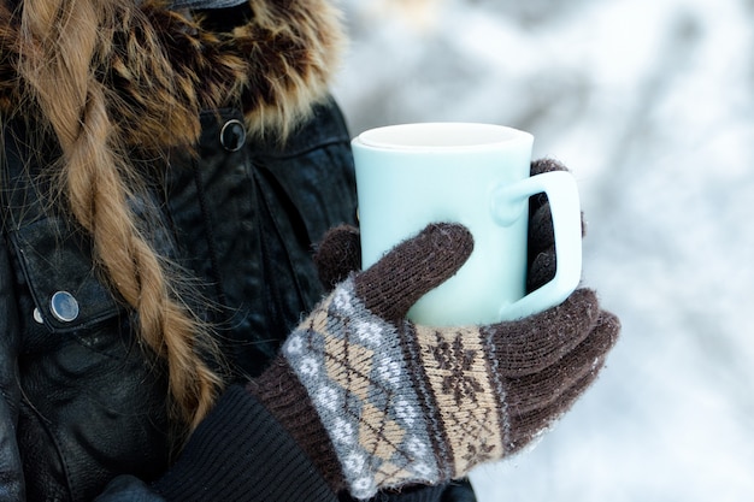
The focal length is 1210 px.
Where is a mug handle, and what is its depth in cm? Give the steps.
Pixel: (563, 231)
Edges: (542, 173), (548, 307)
Size in pixels = sqrt((548 - 542)^2 + (307 - 173)^2) = 134 px
Real size: about 6.1 cm
Depth = focal length * real size / size in pixels = 1210 * 6.1 / 134 = 55.1 cm
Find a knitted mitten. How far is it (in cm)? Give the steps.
Pixel: (425, 376)
Edges: (263, 401), (613, 340)
Size in pixels = sqrt((613 - 263)^2 + (401 - 340)^2) = 355 px
Real size: about 16.8 cm
Depth = focal length * real size / size in pixels = 1210 * 16.8 / 355 = 57.3 cm
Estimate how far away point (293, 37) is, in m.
0.672
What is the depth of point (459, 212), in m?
0.554
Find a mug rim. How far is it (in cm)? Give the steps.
Pixel: (441, 136)
Edges: (354, 139), (530, 134)
Size in pixels = sqrt((530 - 354)^2 + (139 - 134)^2) = 176 px
Real size: about 8.9 cm
Depth = focal length * real size / size in pixels = 1210 * 8.9 / 176 = 61.2 cm
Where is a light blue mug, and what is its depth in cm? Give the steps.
Pixel: (467, 200)
Edges: (364, 133), (569, 294)
Size in pixels = sqrt((569 - 364)^2 + (294 - 133)^2) = 261 px
Real size: about 12.1 cm
Depth = focal length * real size / size in pixels = 1210 * 12.1 / 261 = 56.1 cm
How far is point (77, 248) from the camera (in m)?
0.588
